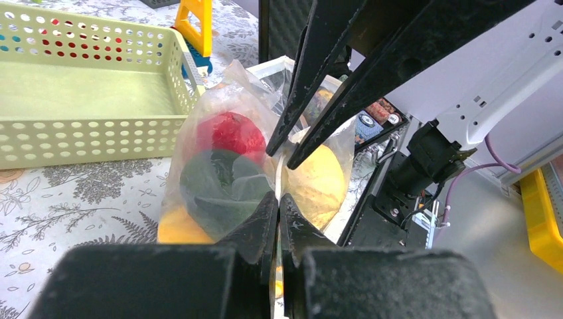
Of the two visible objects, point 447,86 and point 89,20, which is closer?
point 89,20

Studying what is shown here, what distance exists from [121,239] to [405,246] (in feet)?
1.31

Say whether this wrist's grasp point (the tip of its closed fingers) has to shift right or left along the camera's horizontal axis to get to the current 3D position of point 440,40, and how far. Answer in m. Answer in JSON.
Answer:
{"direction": "right", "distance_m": 0.055}

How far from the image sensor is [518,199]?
0.70m

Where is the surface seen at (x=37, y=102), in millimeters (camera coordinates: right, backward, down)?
(-323, -372, -80)

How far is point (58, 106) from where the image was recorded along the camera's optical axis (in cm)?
37.9

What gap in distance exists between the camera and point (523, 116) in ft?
2.15

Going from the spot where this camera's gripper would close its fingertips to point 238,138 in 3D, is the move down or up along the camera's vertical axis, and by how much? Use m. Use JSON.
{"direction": "up", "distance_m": 0.033}

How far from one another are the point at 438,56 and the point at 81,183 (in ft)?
1.23

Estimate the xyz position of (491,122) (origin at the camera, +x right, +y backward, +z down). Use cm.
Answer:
(28.5, -38.5, -5.4)

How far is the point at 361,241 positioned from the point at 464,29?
15.02 inches

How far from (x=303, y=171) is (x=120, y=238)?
24.5 cm

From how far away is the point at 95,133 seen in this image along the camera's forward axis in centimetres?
31.2

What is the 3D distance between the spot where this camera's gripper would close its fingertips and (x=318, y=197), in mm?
35

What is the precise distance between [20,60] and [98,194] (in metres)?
0.25

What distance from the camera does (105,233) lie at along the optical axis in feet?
1.00

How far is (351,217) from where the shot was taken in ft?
1.51

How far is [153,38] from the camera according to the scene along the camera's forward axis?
454 mm

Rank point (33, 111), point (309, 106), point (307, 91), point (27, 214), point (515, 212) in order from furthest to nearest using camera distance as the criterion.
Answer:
1. point (515, 212)
2. point (33, 111)
3. point (27, 214)
4. point (309, 106)
5. point (307, 91)

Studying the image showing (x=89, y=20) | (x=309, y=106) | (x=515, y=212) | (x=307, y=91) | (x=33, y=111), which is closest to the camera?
(x=307, y=91)

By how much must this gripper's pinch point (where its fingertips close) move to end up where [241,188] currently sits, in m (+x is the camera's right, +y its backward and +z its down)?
(-0.021, -0.013, -0.004)

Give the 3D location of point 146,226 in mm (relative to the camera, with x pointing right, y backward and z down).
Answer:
(-157, -325, 73)

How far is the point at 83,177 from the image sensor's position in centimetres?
33.3

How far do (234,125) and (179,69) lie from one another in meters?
0.33

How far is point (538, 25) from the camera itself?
1.065ft

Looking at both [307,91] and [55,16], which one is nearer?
[307,91]
